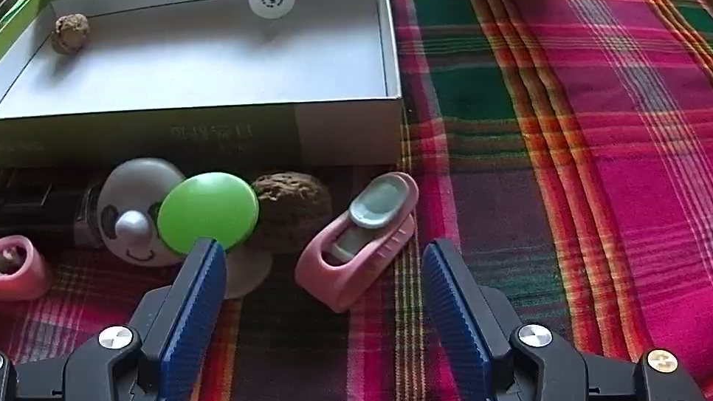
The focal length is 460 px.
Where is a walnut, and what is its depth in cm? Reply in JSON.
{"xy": [292, 199], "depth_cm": 14.5}
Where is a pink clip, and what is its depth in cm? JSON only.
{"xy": [29, 279], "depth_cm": 14.2}
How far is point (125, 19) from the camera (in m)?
0.283
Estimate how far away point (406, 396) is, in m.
0.120
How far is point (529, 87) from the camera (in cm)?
20.5
